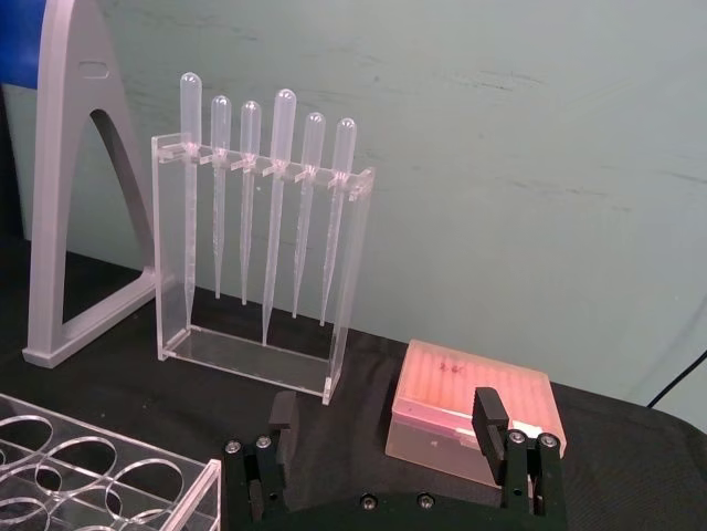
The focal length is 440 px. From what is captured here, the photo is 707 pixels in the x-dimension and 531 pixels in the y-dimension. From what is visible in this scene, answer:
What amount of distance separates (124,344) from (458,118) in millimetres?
514

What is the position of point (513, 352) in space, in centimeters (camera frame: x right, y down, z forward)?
(28.9, 15.5, 78.1)

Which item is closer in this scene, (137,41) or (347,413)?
(347,413)

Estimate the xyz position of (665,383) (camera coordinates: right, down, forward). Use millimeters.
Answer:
(538, 201, 740)

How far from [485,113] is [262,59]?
35.4 centimetres

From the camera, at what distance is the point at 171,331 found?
383mm

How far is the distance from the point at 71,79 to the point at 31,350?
8.44 inches

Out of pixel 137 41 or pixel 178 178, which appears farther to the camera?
pixel 137 41

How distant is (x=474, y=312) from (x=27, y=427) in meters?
0.637

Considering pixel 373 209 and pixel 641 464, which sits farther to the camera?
pixel 373 209

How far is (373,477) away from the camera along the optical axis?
0.307 m

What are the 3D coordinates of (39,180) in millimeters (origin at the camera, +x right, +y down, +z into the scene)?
(-232, -63, 319)

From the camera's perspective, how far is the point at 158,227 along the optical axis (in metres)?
0.333

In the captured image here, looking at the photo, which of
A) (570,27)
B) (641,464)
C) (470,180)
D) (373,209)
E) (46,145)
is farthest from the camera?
(373,209)

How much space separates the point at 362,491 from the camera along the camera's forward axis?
0.296m

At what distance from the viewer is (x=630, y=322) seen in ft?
2.314

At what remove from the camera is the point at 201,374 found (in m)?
0.371

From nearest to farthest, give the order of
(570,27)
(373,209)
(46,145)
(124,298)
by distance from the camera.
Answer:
(46,145) < (124,298) < (570,27) < (373,209)

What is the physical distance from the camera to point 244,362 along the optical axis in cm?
38.6

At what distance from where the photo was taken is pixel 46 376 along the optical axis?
13.70 inches

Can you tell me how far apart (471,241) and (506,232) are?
56 millimetres

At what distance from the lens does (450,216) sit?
69.0cm

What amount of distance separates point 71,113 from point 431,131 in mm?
468
